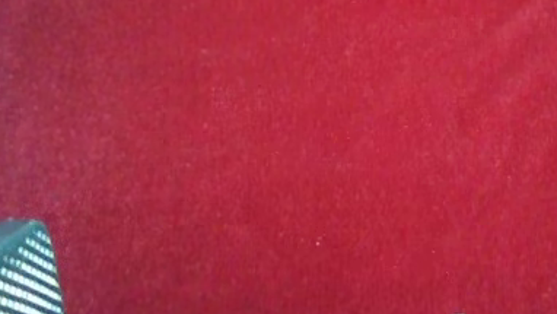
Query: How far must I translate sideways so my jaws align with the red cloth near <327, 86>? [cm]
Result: left 3
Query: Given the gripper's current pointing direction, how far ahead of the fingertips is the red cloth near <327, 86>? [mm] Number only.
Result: 279
